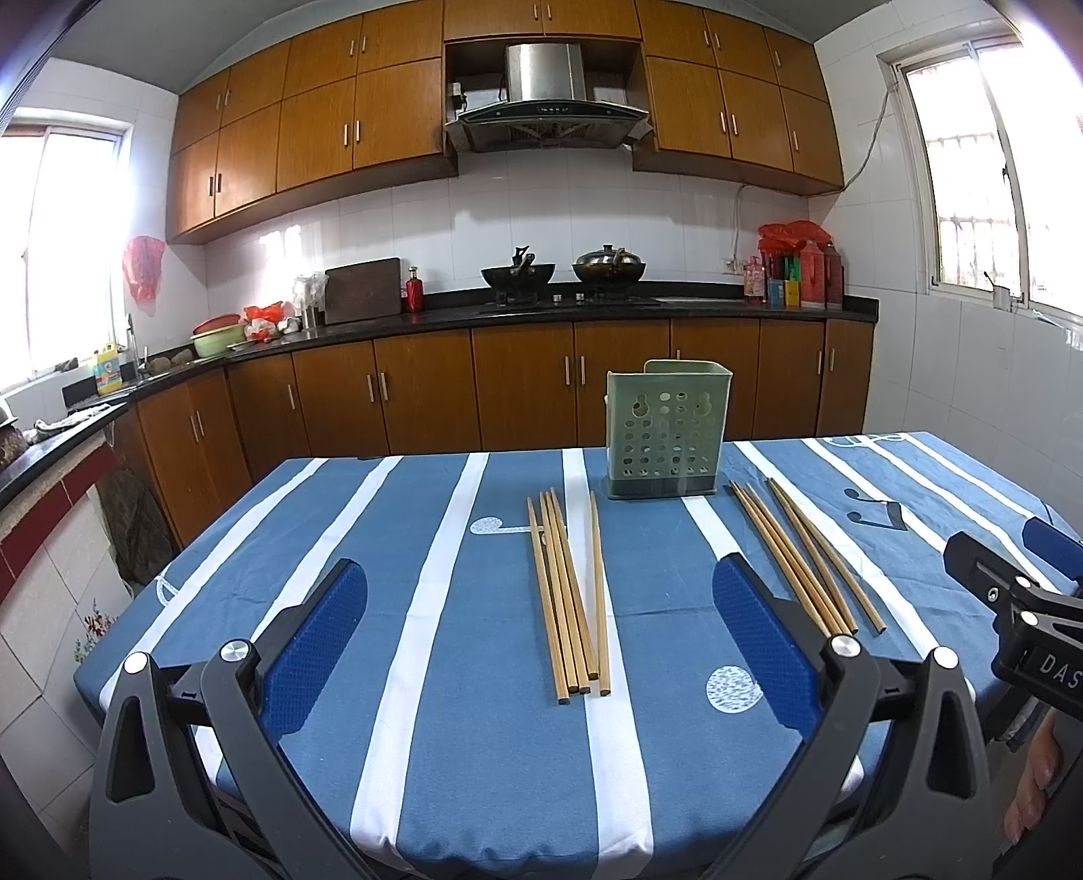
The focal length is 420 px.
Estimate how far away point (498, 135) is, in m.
1.49
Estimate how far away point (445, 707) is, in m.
0.21
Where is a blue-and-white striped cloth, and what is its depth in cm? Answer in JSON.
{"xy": [438, 746], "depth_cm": 18.4}
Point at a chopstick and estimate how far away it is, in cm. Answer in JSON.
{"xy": [535, 536], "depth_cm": 38.6}
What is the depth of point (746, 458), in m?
0.53
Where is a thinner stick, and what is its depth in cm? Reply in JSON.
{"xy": [750, 508], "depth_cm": 39.9}
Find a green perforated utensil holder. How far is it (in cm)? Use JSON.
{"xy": [667, 411], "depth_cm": 41.3}
